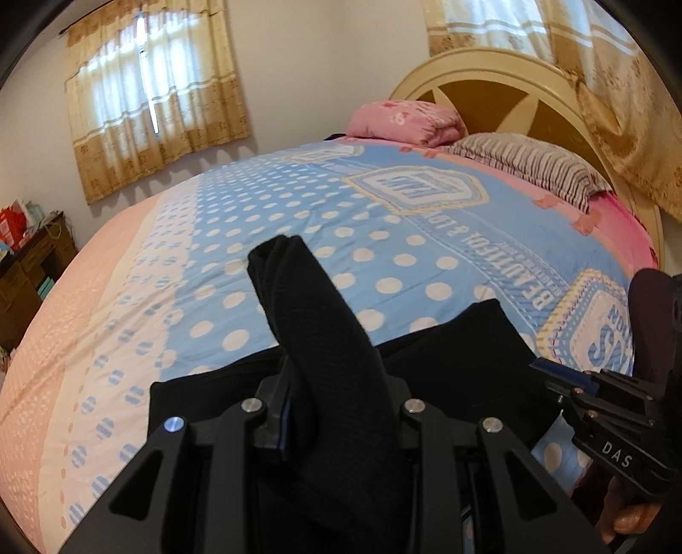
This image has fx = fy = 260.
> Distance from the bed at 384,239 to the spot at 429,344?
215 mm
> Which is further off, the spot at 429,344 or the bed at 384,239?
the bed at 384,239
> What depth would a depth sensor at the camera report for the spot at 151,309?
315 mm
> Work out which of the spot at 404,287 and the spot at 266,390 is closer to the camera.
the spot at 266,390
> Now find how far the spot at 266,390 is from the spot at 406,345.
146 mm
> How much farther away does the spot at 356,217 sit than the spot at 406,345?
231 mm
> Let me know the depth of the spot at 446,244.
351 mm
